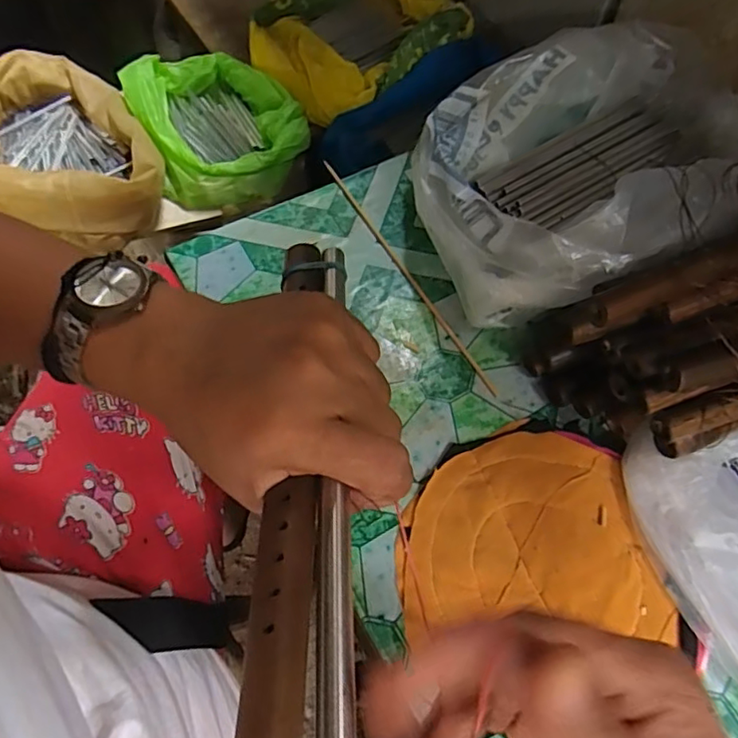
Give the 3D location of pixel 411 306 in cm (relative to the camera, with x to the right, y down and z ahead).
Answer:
(3.2, -4.7, 42.6)

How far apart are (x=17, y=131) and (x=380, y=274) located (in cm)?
50.4

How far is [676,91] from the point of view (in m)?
0.482

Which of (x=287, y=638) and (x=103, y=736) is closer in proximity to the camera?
(x=287, y=638)

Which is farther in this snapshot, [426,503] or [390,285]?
[390,285]

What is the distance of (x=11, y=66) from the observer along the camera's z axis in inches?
25.27

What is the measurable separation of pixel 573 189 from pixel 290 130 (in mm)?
338

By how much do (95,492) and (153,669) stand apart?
160mm

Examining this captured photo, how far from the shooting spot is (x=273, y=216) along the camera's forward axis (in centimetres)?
45.7

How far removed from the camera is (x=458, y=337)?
41.5cm

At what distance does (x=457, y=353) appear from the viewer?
40.9cm

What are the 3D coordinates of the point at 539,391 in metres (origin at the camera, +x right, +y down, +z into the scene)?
(0.119, 0.016, 0.397)

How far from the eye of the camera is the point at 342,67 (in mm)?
659

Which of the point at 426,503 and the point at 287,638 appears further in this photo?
the point at 426,503

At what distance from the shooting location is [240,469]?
0.214m

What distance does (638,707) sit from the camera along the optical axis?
0.545 ft

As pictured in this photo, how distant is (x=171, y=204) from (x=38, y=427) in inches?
12.37

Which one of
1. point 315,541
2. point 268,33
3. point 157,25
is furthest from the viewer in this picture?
point 157,25

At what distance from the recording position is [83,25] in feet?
3.369

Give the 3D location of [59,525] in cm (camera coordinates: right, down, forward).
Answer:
(-22.3, 11.2, 41.0)

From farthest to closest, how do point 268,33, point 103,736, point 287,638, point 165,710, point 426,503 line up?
1. point 268,33
2. point 426,503
3. point 165,710
4. point 103,736
5. point 287,638

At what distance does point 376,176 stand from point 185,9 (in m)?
0.532

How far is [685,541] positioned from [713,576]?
0.071 feet
